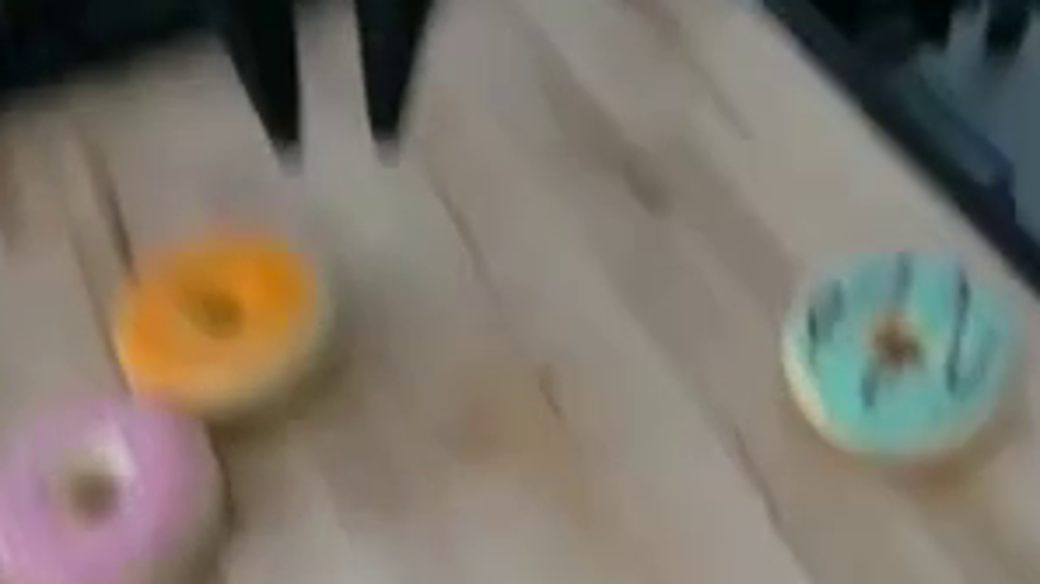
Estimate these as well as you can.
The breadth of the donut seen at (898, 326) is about 7.5 cm.
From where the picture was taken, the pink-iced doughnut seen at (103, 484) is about 39.4 cm away.
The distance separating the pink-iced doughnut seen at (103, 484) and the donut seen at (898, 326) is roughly 28.0 cm.
